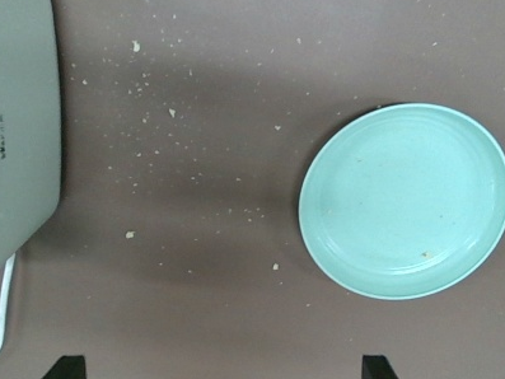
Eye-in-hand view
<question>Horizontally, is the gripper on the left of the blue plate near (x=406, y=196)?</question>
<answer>Yes.</answer>
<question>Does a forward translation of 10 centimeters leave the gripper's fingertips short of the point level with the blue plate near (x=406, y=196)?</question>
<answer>Yes.</answer>
